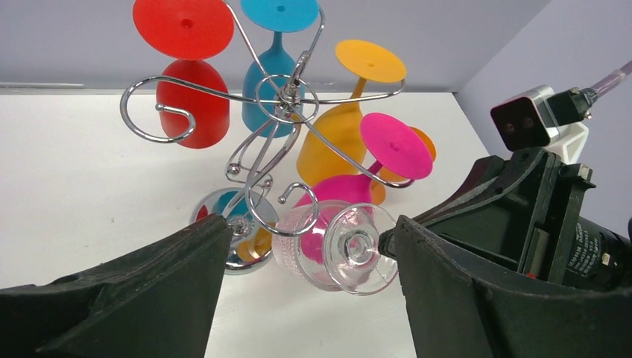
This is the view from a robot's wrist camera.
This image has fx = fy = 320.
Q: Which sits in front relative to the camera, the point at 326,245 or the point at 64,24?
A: The point at 326,245.
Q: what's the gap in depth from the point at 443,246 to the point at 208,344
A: Approximately 35.1 centimeters.
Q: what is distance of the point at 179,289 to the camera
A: Approximately 9.9 centimeters.
